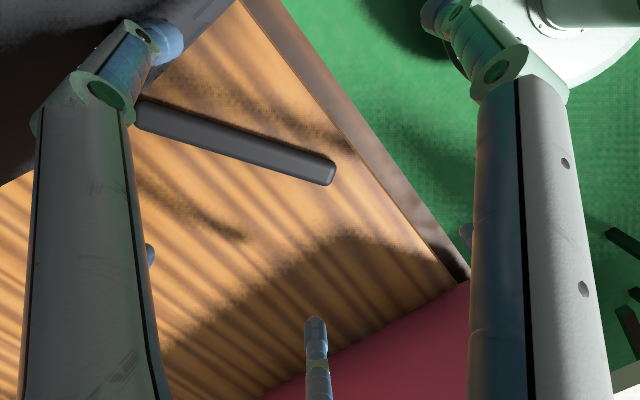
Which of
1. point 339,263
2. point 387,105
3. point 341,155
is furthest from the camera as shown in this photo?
point 387,105

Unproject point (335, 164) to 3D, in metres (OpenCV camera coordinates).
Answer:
(0.011, -0.026, 0.233)

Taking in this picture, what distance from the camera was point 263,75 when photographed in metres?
0.211

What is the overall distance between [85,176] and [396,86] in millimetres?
994

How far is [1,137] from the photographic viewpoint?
0.109 meters

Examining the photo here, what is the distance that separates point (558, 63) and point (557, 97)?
83.3 cm

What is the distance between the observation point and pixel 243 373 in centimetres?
34.9

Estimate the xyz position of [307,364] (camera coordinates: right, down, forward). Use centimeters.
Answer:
(-0.7, 9.4, 18.3)

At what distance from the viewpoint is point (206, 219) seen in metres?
0.258

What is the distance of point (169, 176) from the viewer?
9.41 inches

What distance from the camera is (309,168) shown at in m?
0.227

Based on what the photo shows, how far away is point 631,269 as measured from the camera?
135.5 centimetres

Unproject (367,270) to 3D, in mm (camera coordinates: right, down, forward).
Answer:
(43, 64, 293)

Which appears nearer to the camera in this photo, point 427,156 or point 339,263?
point 339,263

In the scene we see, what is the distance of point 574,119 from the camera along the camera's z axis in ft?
3.384

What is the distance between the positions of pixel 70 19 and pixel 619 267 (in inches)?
73.07

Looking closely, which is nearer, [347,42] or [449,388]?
[449,388]

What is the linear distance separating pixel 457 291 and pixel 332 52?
2.571ft

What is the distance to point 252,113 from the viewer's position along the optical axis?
0.727 ft

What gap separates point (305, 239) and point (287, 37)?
0.156m

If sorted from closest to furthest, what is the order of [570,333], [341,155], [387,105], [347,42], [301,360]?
[570,333] < [341,155] < [301,360] < [347,42] < [387,105]

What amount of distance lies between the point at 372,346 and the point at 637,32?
0.870 meters
